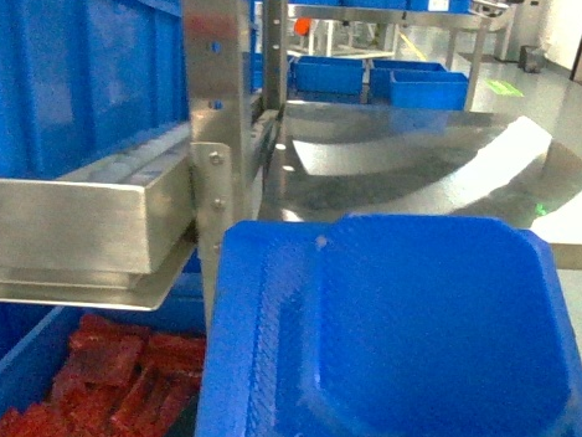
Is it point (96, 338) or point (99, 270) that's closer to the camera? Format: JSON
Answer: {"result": "point (99, 270)"}
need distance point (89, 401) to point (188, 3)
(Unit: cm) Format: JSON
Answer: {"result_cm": 67.2}
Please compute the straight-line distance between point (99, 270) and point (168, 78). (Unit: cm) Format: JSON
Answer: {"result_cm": 42.1}
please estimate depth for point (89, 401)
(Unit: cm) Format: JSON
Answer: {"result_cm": 83.0}
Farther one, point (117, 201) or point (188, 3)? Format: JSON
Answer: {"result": "point (188, 3)"}
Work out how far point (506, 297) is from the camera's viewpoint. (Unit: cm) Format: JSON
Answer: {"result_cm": 6.2}
